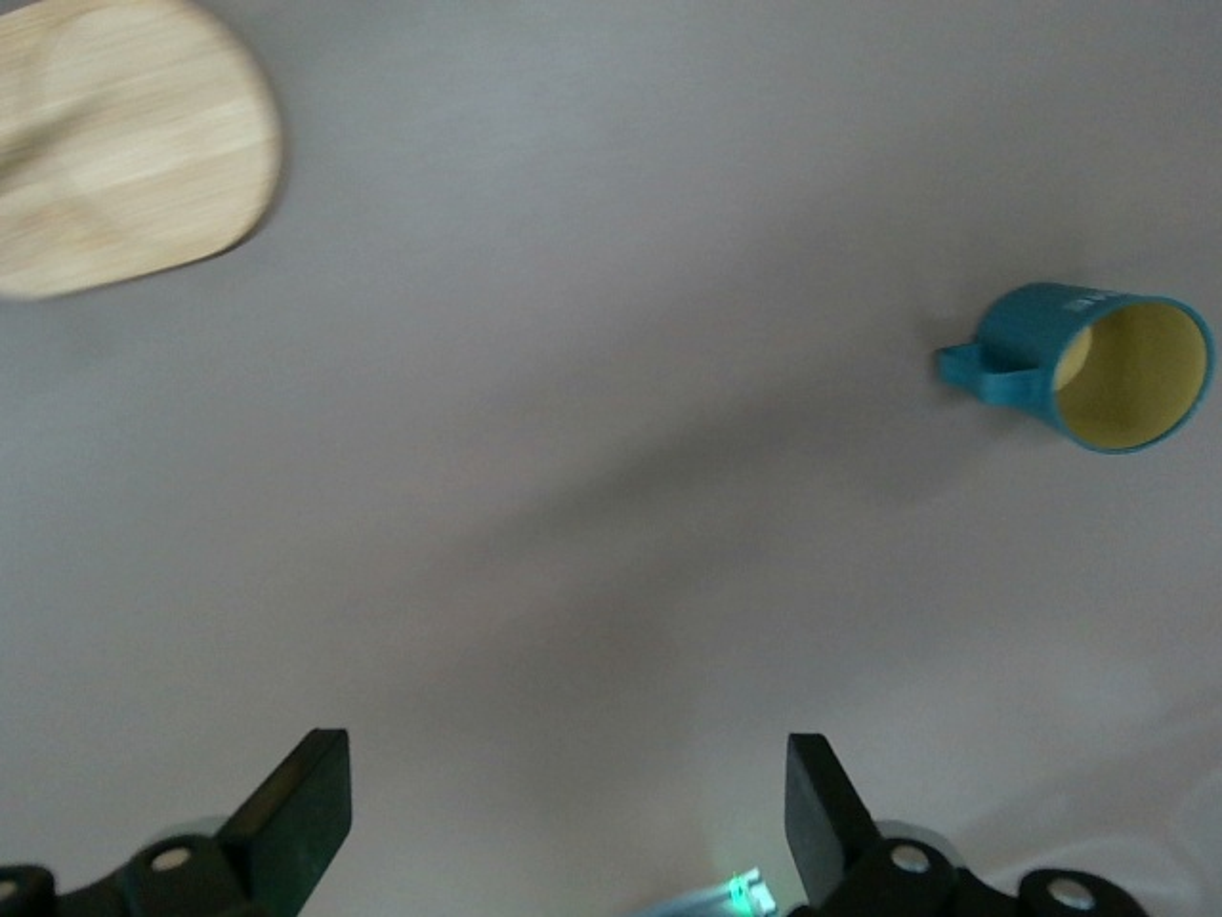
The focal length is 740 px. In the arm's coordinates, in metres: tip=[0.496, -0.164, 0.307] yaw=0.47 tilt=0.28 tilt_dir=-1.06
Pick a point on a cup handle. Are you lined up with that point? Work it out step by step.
Cup handle: pixel (961, 363)
Where the gripper would land: (592, 383)
Error right in the image ~ 0.215 m
Error up in the image ~ 0.014 m
Image right, in the arm's axes = (cos(yaw), sin(yaw)) = (cos(0.47), sin(0.47)) = (0.892, 0.453)
Image up, in the arm's axes = (-sin(yaw), cos(yaw)) = (-0.453, 0.892)
Move = error right * image right + error up * image up = 0.215 * (0.892, 0.453) + 0.014 * (-0.453, 0.892) = (0.185, 0.110) m
Goal = tip + move = (0.496, -0.164) + (0.185, 0.110) = (0.681, -0.054) m
Length of the move = sqrt(0.185**2 + 0.110**2) = 0.215 m
Lined up (within 0.02 m)? 0.215 >= 0.02, so no
